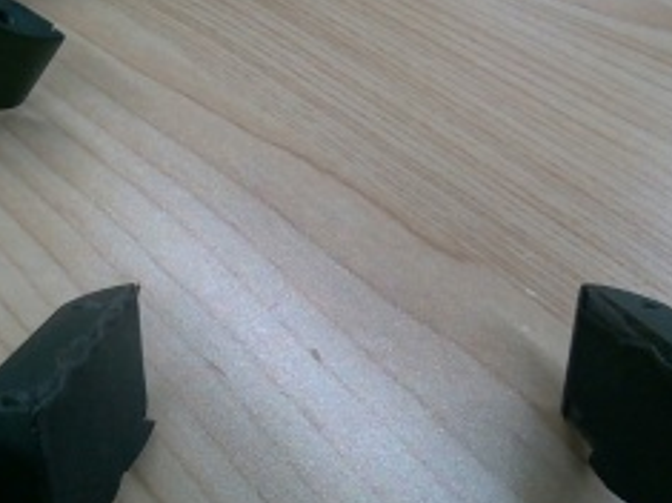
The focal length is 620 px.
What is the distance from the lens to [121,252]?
0.120 m

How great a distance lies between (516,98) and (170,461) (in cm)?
10.8

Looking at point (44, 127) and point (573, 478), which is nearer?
point (573, 478)

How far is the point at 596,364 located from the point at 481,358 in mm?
29

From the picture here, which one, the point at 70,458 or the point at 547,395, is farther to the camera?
the point at 547,395

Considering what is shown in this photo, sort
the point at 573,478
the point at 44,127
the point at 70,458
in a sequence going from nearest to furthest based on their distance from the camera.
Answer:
the point at 70,458 → the point at 573,478 → the point at 44,127

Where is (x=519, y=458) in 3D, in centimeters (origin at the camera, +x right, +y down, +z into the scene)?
(3.0, 3.4, 10.1)

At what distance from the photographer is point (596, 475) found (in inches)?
3.89

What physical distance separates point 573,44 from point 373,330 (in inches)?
3.67

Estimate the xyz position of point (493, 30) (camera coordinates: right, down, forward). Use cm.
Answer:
(3.9, -5.5, 15.9)

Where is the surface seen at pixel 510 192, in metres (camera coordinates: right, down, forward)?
(0.036, -0.012, 0.131)

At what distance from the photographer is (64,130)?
0.450ft

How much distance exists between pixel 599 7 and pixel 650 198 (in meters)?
0.061

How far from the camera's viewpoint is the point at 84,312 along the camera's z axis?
0.256ft

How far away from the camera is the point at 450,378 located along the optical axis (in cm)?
10.9

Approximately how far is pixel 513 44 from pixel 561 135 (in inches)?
1.19

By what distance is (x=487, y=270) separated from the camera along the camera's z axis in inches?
4.76

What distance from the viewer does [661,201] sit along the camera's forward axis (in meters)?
0.132

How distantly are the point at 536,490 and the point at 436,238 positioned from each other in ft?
0.163

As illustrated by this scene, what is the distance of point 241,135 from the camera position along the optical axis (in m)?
0.138

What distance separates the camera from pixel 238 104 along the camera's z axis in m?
0.143

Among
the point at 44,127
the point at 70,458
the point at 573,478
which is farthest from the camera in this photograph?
the point at 44,127

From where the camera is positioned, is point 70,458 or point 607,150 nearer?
point 70,458
